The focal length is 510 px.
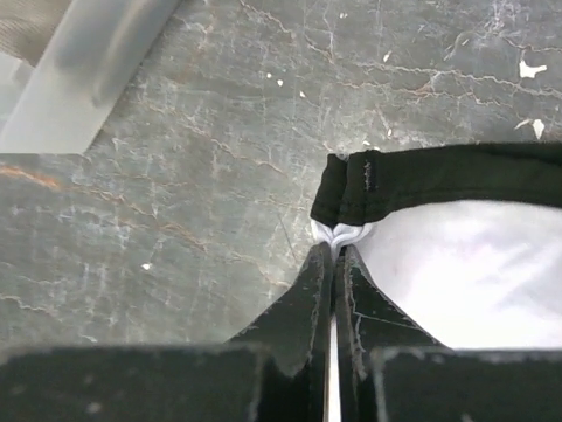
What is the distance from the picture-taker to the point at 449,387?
0.105 feet

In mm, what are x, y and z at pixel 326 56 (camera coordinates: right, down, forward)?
(23, -75, 243)

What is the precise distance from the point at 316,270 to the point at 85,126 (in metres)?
0.223

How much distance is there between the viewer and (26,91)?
25.2cm

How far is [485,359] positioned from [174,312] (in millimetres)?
279

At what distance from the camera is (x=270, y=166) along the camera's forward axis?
0.859 feet

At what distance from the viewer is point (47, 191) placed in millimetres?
333

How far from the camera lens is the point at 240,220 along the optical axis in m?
0.273

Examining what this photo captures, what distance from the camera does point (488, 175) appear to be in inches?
8.04

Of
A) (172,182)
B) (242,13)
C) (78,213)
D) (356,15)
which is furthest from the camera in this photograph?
(78,213)

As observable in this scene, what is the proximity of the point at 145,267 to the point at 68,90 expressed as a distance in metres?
0.104

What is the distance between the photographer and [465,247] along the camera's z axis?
0.211m

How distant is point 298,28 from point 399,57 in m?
0.054

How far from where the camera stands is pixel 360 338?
8.0cm

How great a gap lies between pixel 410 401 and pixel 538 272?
197 millimetres

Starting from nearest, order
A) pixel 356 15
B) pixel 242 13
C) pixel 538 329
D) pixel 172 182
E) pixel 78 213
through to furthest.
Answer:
pixel 538 329
pixel 356 15
pixel 242 13
pixel 172 182
pixel 78 213

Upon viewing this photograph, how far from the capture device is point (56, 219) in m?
0.331

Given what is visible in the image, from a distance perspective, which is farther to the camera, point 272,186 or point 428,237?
point 272,186

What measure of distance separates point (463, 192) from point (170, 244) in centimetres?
16.6

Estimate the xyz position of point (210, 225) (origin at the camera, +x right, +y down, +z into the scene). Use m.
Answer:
(-0.037, 0.007, 0.281)

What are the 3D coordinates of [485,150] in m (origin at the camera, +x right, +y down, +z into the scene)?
(0.090, -0.027, 0.211)

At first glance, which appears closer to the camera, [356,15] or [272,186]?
[356,15]

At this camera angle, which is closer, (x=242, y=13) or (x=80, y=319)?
(x=242, y=13)
